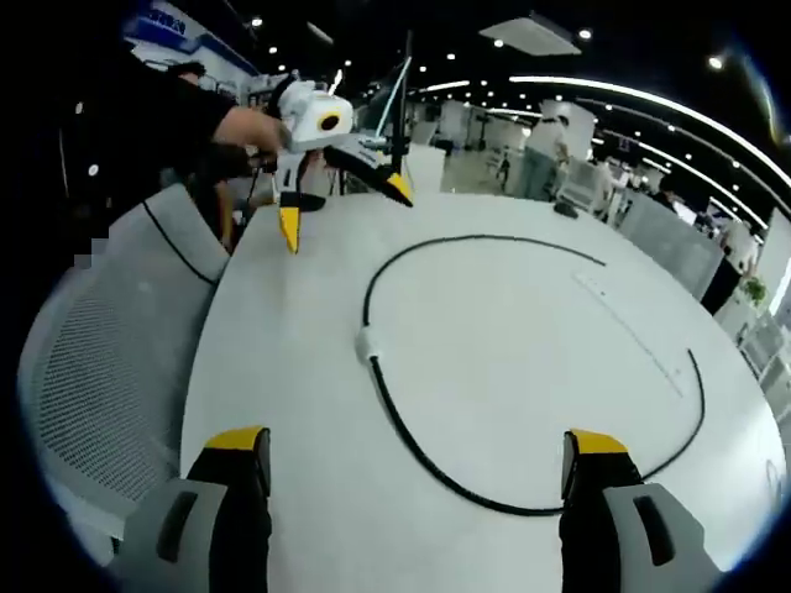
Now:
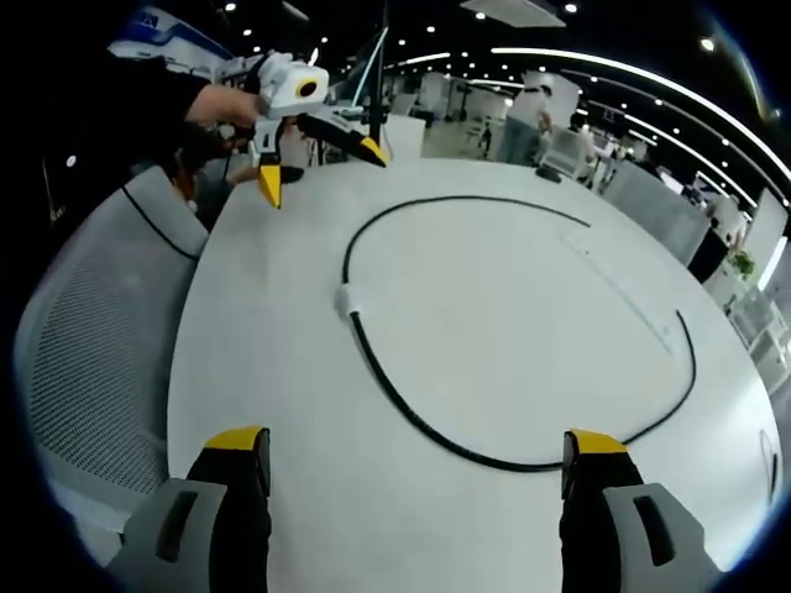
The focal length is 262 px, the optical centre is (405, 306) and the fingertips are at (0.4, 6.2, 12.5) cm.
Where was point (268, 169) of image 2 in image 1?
[288, 212]
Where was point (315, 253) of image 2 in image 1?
[336, 292]
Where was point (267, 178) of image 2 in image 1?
[286, 222]
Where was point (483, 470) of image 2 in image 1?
[490, 513]
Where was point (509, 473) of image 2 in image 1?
[514, 517]
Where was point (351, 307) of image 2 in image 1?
[371, 352]
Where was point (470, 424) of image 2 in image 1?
[482, 470]
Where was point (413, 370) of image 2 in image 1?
[430, 416]
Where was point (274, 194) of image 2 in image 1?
[292, 239]
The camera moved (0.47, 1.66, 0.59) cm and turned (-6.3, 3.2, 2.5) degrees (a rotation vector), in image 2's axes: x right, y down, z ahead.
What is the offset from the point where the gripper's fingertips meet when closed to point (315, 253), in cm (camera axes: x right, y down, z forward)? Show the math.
In image 1: (336, 292)
Lens distortion: too large to triangulate
Depth by eye ≈ 30.1 cm
Right of the camera ≈ -10.9 cm
Down from the camera ≈ -6.3 cm
Offset = (right, down, depth) − fingertips = (-10.9, -6.3, 30.1) − (0.4, 6.2, 12.5) = (-11.3, -12.5, 17.6) cm
Between the fingers? no
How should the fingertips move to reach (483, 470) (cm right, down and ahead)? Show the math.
In image 1: (490, 513)
Lens distortion: too large to triangulate
Depth by eye ≈ 14.6 cm
Right of the camera ≈ 5.3 cm
Down from the camera ≈ 11.1 cm
Offset = (right, down, depth) − fingertips = (5.3, 11.1, 14.6) − (0.4, 6.2, 12.5) = (4.9, 4.9, 2.1) cm
Between the fingers? no
